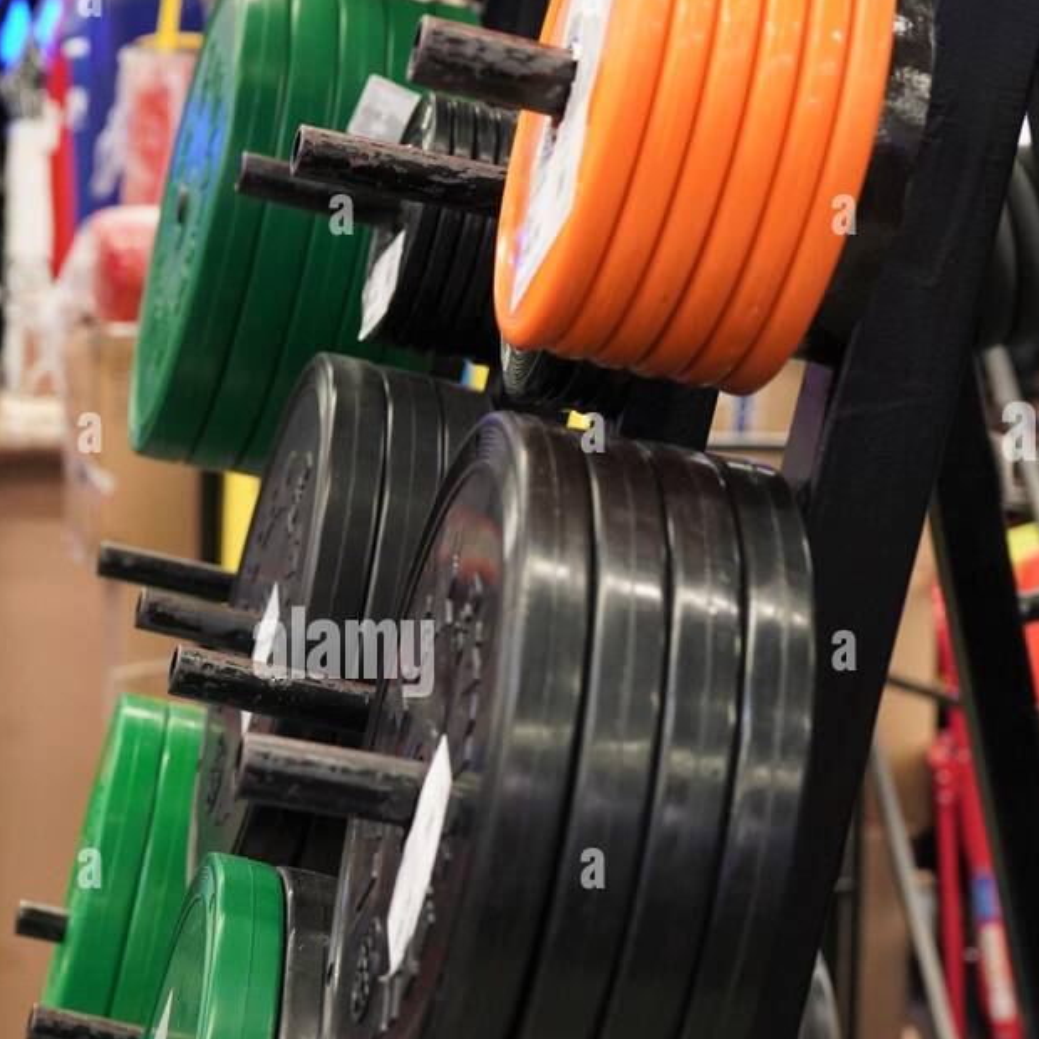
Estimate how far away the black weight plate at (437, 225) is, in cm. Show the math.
Opposite edges: (441, 98), (437, 364)
True span ~ 19.3 cm
Span in the image = sqrt((441 - 437)**2 + (364 - 98)**2) = 266 px
Focal length ~ 2230 px
Depth = focal length * true span / span in the image = 2230 * 19.3 / 266 = 161.8 cm
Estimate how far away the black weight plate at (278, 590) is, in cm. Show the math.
Opposite edges: (346, 357), (246, 854)
True span ~ 38.3 cm
Span in the image = sqrt((346 - 246)**2 + (854 - 357)**2) = 507 px
Depth = focal length * true span / span in the image = 2230 * 38.3 / 507 = 168.5 cm
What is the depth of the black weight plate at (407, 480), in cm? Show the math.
Opposite edges: (404, 371), (386, 618)
True span ~ 18.1 cm
Span in the image = sqrt((404 - 386)**2 + (618 - 371)**2) = 248 px
Depth = focal length * true span / span in the image = 2230 * 18.1 / 248 = 162.8 cm
